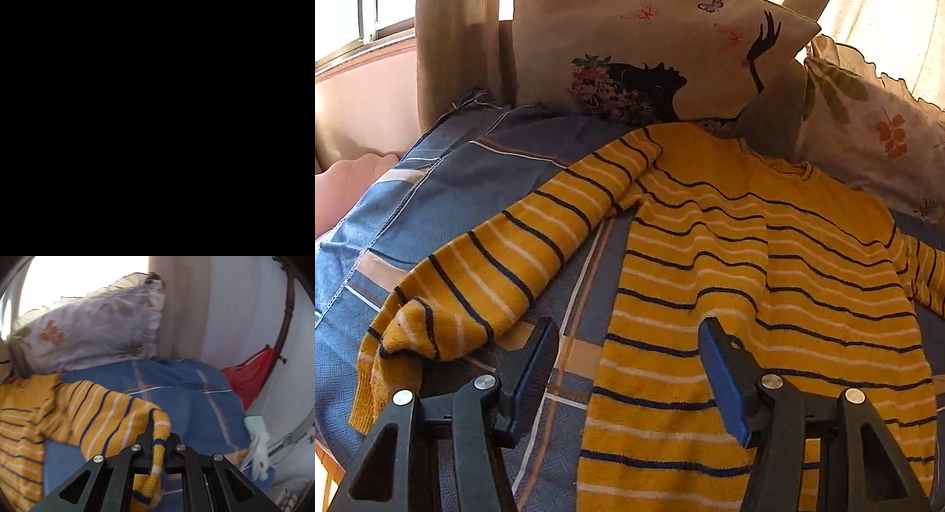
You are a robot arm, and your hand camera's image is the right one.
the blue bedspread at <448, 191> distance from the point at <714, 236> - 11.4 inches
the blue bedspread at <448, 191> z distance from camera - 11.1 inches
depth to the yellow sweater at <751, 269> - 9.4 inches
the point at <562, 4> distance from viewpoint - 9.5 inches
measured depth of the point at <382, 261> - 8.3 inches
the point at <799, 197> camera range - 13.2 inches
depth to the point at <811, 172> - 15.1 inches
